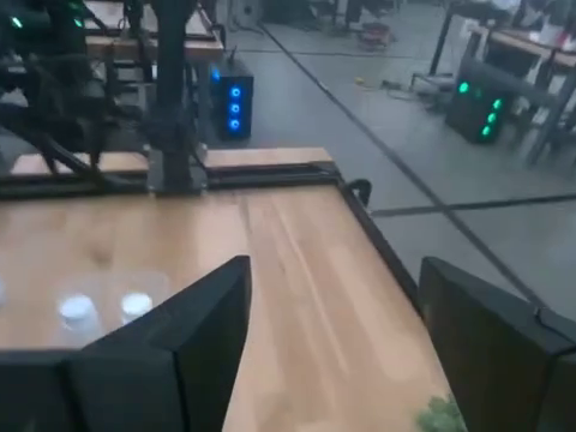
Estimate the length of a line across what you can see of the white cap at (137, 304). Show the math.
True size: about 3.7 cm
Opposite edges: (122, 309), (151, 300)
Size in the image = sqrt((151 - 122)^2 + (309 - 300)^2) = 30 px
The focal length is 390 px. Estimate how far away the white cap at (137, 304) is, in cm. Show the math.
Depth = focal length * true size / size in the image = 390 * 3.7 / 30 = 48.1 cm
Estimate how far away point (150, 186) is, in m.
0.813
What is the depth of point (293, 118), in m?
3.628
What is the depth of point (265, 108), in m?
3.744
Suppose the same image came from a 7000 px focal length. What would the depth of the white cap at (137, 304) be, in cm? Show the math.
Depth = focal length * true size / size in the image = 7000 * 3.7 / 30 = 863.3 cm
